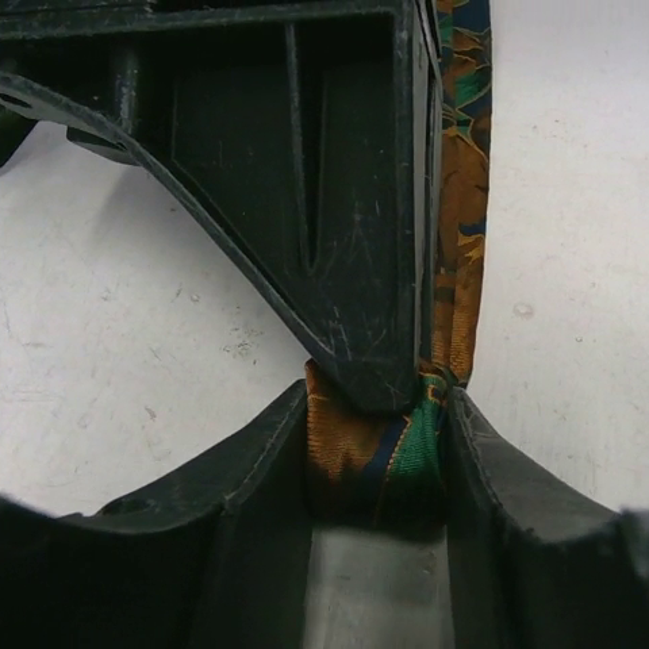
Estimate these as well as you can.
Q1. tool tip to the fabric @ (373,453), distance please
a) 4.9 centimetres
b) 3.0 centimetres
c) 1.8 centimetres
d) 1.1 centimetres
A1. b

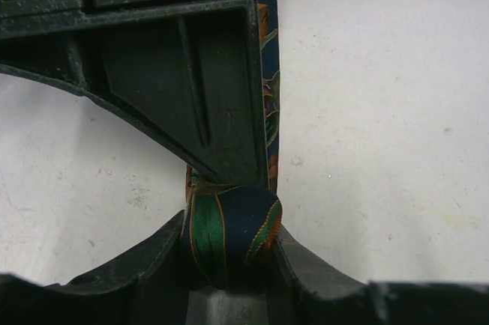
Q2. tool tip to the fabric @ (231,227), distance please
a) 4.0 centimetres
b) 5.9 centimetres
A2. a

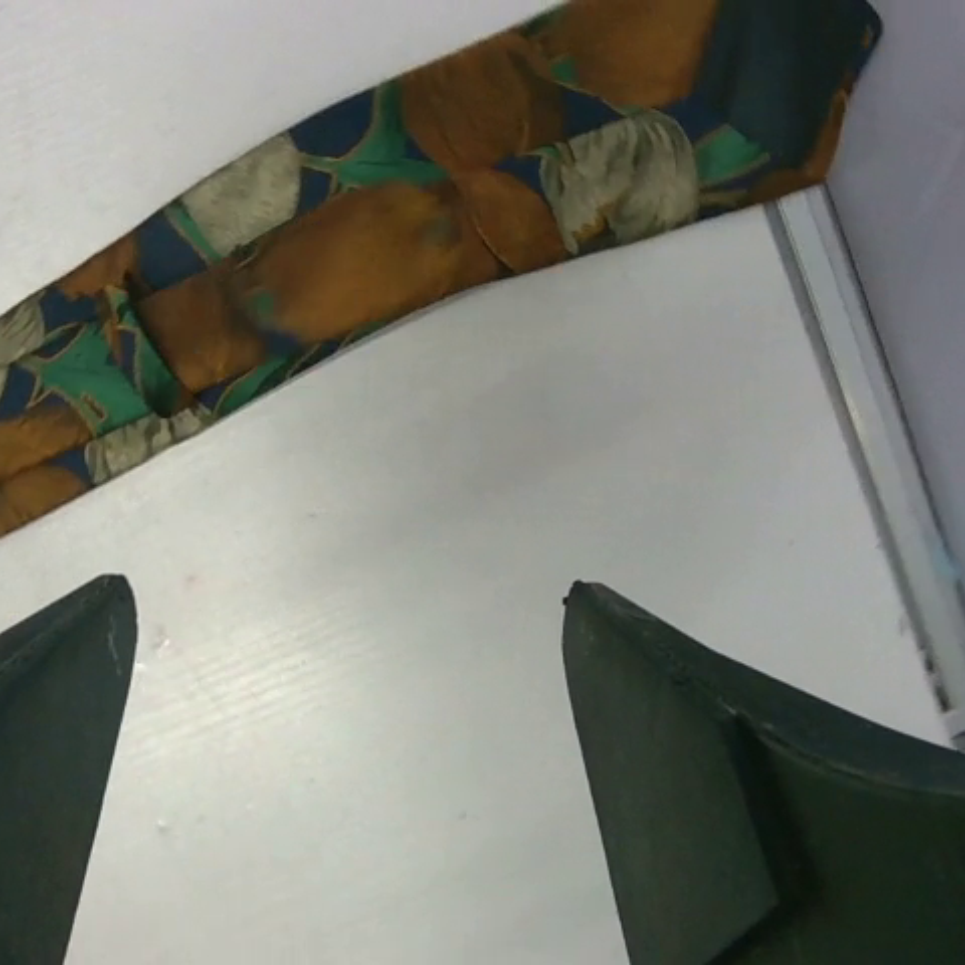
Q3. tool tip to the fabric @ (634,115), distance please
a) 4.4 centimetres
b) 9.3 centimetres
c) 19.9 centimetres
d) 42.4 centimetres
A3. c

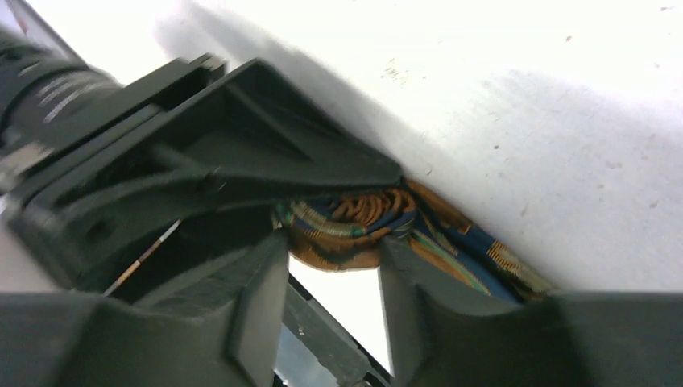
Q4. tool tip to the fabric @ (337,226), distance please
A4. 0.7 centimetres

